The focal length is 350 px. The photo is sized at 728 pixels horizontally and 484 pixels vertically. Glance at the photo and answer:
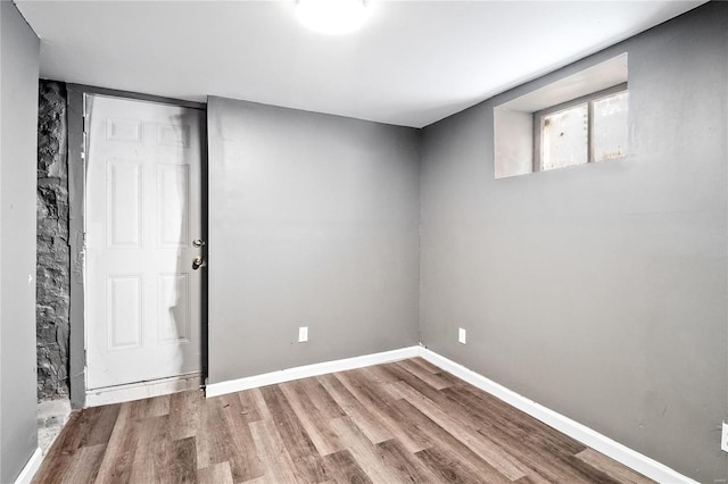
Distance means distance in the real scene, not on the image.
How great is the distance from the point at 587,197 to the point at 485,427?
60.0 inches

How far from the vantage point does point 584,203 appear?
2.04 meters

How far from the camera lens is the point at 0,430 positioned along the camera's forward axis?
4.74 feet

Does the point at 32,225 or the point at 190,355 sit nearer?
the point at 32,225

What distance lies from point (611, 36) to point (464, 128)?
1197mm

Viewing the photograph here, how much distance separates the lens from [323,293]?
3.02 meters

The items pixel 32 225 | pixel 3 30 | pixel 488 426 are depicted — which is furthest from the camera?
pixel 488 426

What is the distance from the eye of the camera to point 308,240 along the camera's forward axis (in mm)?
2959

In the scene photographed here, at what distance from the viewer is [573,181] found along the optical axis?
82.4 inches

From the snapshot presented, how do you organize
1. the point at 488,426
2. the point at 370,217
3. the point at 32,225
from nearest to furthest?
the point at 32,225 < the point at 488,426 < the point at 370,217

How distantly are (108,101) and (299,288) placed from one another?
192 cm

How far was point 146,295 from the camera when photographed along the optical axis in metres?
2.60

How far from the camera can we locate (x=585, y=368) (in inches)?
80.1

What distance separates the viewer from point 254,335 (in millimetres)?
2754

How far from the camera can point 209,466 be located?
182cm

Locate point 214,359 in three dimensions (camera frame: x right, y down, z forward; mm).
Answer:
(-1117, 879, 2617)

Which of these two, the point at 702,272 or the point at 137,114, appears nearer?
the point at 702,272

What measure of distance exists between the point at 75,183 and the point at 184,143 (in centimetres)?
75

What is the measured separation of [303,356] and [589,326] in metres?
2.08

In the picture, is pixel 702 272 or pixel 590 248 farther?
pixel 590 248

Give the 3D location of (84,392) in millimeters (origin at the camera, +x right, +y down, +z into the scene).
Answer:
(-1923, 1038, 2412)

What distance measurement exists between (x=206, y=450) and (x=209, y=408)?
50 centimetres

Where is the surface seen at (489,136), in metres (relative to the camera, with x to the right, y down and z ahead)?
(0.95, -0.80, 2.66)
